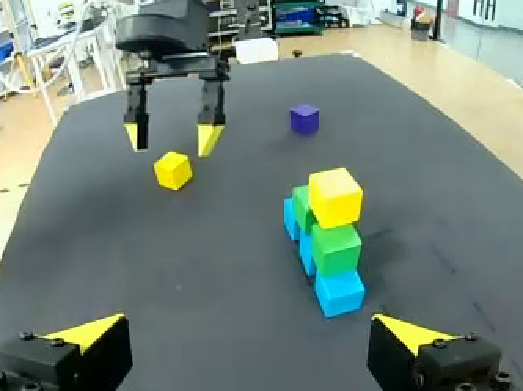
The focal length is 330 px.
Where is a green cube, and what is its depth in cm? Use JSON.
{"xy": [336, 247], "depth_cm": 22.9}
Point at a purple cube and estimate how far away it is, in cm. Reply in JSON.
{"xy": [305, 116], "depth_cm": 43.8}
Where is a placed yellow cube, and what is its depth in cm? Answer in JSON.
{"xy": [173, 168], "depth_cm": 36.6}
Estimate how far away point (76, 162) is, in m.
0.45
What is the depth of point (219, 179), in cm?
39.0
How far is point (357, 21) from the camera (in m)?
4.05
